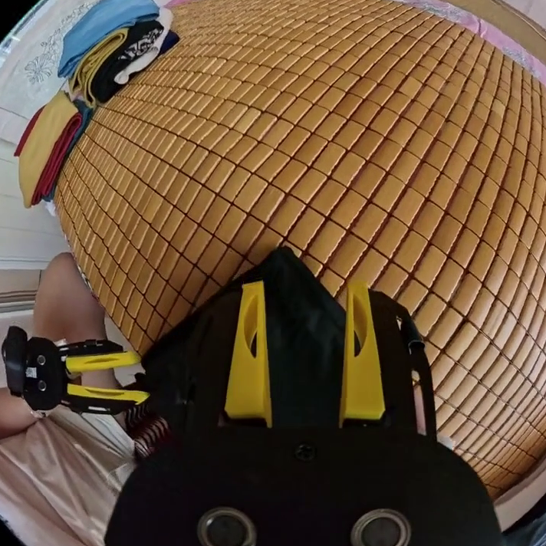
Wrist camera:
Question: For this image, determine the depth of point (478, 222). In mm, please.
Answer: 167 millimeters

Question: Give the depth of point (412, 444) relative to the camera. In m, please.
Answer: 0.037 meters

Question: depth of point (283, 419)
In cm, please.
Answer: 21.5 centimeters

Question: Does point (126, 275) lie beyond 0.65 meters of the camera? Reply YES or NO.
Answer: NO

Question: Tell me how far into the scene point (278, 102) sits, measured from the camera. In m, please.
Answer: 0.245 meters

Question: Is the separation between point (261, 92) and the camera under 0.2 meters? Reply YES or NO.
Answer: NO

